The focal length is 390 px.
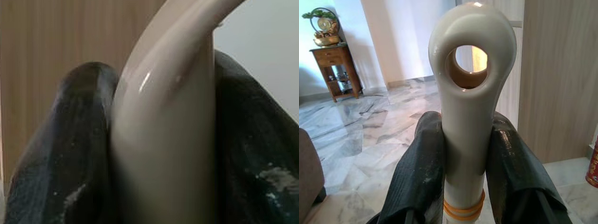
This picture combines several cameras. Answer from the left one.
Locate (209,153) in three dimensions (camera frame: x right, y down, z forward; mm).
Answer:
(10, 7, 68)

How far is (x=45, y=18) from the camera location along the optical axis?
2.778ft

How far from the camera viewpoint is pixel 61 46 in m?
0.889

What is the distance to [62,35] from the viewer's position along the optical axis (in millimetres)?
878

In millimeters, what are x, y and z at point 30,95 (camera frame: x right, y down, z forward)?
(-290, -40, 917)

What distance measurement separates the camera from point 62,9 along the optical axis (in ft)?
2.791

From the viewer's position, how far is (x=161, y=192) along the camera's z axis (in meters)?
0.068

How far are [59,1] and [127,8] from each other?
165 mm

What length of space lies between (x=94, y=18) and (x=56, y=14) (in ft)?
0.296

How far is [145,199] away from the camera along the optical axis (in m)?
0.068

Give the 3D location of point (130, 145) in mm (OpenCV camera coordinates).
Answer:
(-3, 6, 66)

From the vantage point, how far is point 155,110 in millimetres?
63

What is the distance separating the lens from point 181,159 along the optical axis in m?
0.066

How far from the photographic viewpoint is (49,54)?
0.887 m
